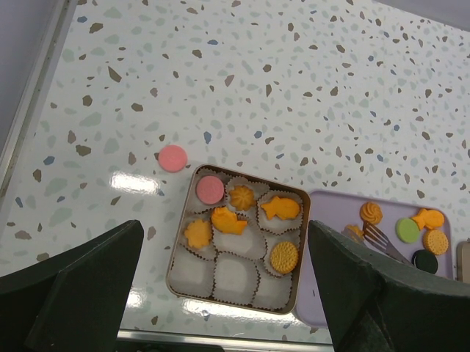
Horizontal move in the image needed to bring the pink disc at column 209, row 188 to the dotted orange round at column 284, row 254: right.
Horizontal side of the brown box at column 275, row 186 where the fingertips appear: left
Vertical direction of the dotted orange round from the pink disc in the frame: down
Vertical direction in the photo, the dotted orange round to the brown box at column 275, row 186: up.
